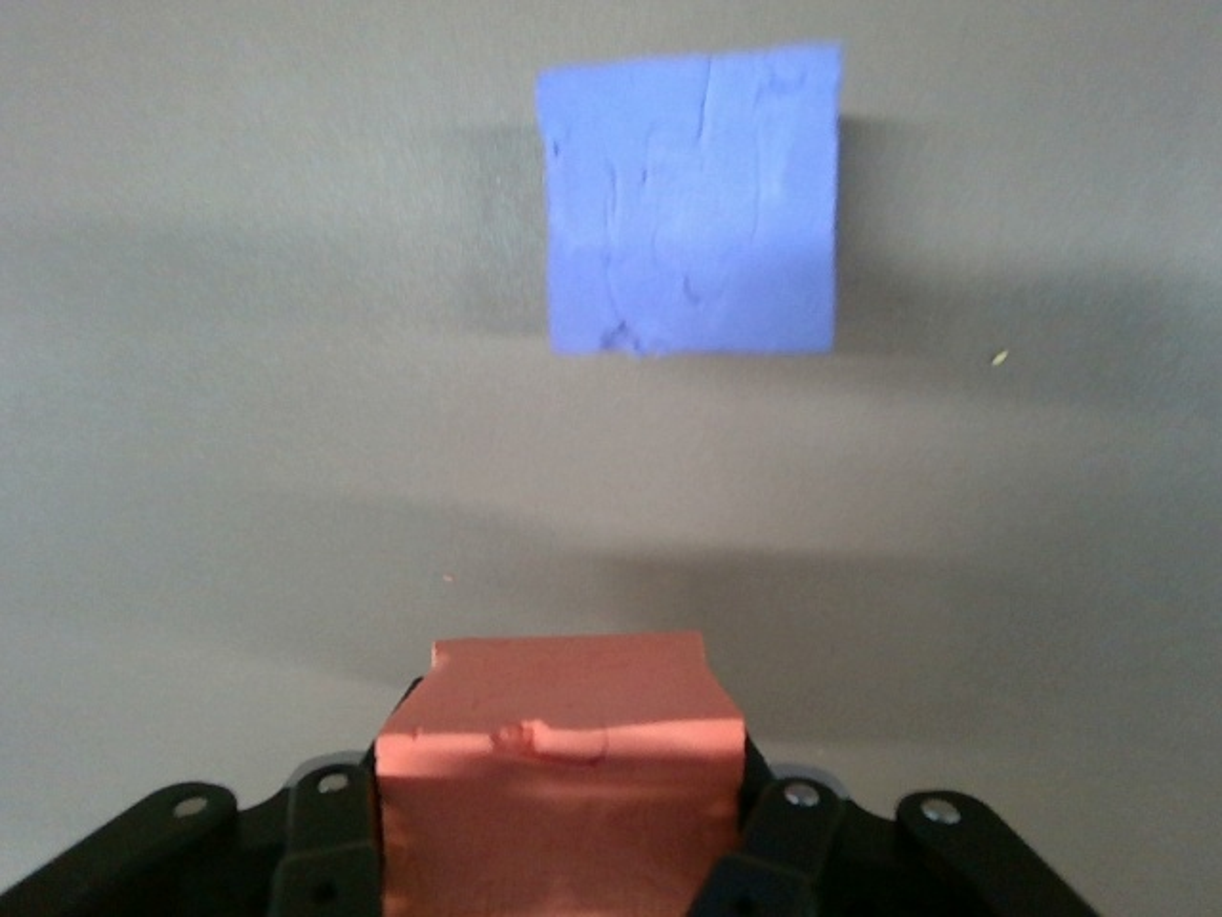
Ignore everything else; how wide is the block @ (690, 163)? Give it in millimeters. 59 mm
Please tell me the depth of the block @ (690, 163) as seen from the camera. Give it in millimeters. 151 mm
